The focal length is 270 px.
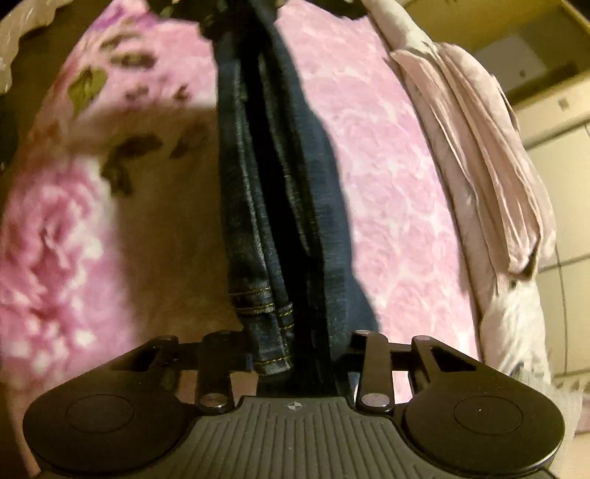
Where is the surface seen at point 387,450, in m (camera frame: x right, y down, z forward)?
(0.021, 0.039, 0.044)

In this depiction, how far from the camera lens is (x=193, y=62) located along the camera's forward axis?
25.3 centimetres

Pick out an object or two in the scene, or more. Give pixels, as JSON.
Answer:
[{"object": "pants", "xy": [273, 184]}]

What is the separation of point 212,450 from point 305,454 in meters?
0.018

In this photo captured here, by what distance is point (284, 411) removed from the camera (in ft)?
0.184

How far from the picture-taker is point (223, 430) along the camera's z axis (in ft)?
0.163

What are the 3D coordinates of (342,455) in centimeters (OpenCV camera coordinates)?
(1.1, 3.9, 4.4)

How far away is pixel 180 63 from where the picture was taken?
24.5 centimetres

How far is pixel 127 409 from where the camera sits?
0.050m

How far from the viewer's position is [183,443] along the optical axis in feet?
0.147

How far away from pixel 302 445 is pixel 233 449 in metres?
0.014

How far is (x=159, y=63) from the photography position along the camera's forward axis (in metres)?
0.234

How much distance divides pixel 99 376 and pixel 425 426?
0.273 ft

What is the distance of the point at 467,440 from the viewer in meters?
0.040

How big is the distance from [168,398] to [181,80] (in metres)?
0.308
